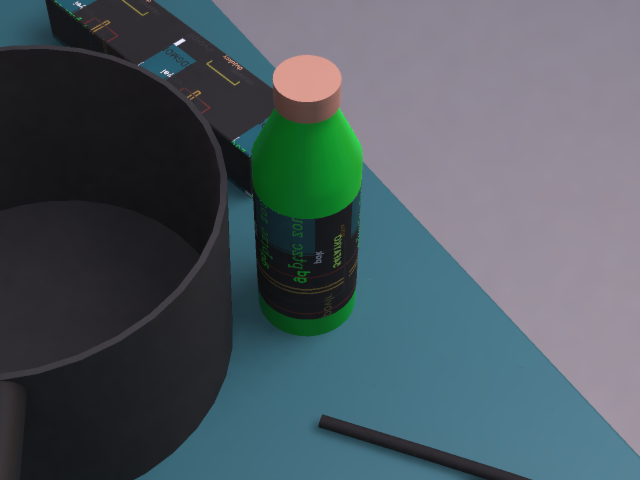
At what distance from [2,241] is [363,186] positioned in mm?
206

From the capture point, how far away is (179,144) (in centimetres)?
60.4

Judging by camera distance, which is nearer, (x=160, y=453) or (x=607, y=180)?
(x=160, y=453)

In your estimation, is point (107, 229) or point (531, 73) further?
point (531, 73)

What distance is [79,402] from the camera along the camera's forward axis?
1.647ft

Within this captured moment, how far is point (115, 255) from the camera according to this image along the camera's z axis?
656 millimetres

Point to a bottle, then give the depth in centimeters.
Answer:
(307, 201), 54.5 centimeters

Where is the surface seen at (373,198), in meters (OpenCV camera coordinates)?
(0.031, -0.024, 0.690)

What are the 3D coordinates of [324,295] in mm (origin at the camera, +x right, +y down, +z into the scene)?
(2, 28, 603)

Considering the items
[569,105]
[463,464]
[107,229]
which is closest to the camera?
[463,464]

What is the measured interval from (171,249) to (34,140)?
0.094 meters

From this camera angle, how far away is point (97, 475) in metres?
0.553

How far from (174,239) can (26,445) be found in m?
0.179

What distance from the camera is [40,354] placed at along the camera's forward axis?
0.614 meters

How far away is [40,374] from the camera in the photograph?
47.6cm

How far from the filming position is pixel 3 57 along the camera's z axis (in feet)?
1.967

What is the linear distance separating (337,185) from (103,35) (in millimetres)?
247

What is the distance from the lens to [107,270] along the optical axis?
64.9cm
